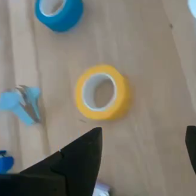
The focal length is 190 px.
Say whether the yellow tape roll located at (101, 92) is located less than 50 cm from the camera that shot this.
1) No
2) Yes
2
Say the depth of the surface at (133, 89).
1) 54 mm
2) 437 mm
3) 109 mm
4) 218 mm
4
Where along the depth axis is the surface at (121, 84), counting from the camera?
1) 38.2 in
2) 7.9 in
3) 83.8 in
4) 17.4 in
2
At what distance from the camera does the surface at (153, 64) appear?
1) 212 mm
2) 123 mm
1
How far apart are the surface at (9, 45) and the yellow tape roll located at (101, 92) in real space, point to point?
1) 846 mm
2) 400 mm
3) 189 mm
3
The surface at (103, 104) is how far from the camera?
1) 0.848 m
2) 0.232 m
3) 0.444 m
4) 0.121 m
2
